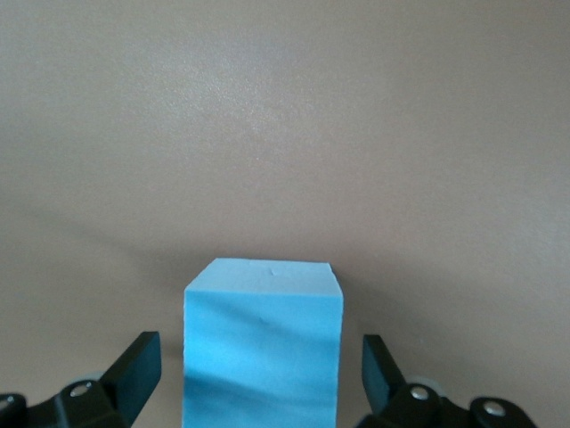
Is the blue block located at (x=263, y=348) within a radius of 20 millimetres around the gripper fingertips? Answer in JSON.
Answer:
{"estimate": false}
